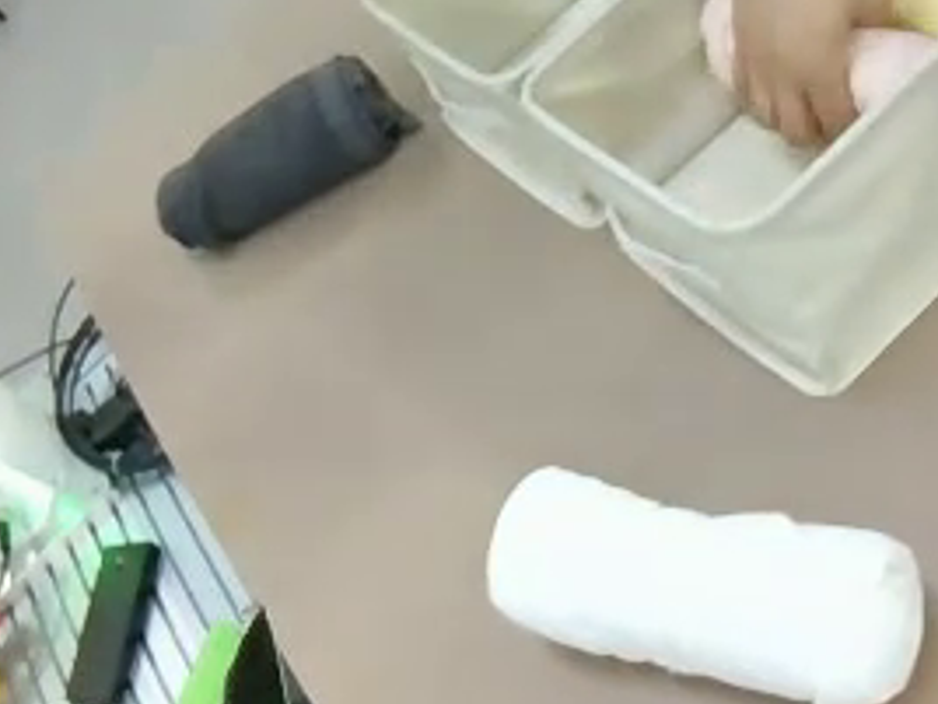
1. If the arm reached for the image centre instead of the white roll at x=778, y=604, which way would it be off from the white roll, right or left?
left
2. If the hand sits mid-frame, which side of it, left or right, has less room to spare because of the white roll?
right
